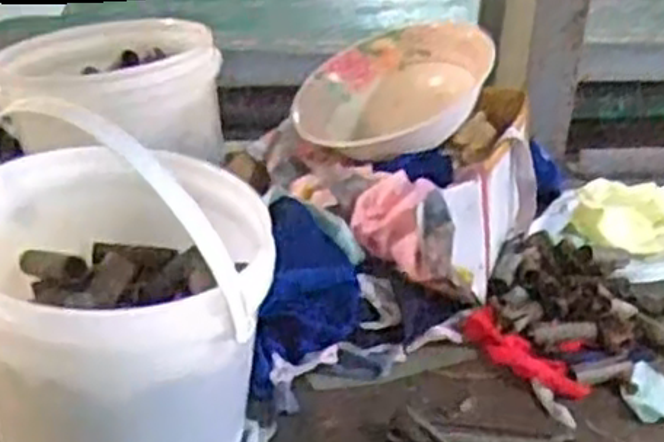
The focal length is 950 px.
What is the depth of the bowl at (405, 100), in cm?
94.5
